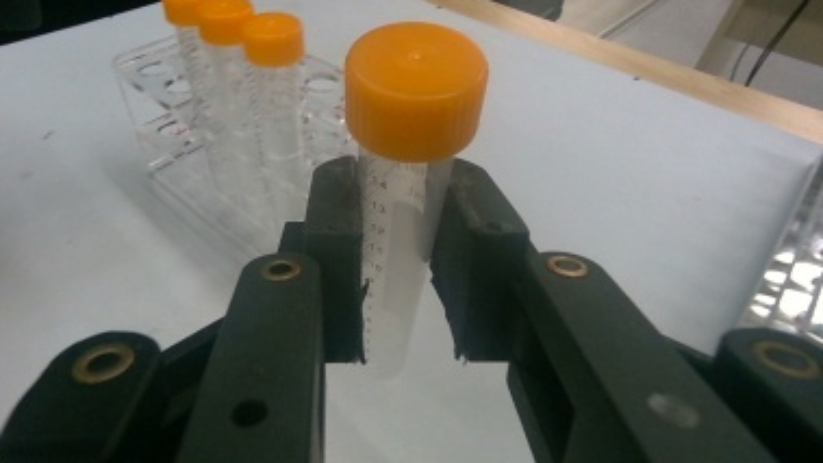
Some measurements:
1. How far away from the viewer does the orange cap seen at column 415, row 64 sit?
It's about 6.0 cm away.
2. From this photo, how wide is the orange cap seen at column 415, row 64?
About 1.7 cm, judging by the image.
